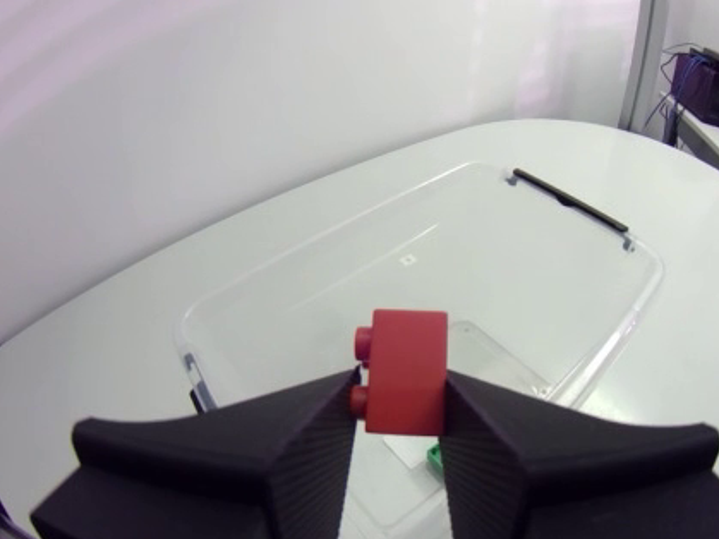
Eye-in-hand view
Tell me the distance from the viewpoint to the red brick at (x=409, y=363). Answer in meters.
Roughly 0.101 meters from the viewpoint.
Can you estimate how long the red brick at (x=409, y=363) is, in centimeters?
It comes to about 3.4 centimeters.
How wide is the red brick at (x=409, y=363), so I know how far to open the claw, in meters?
Around 0.022 meters across.
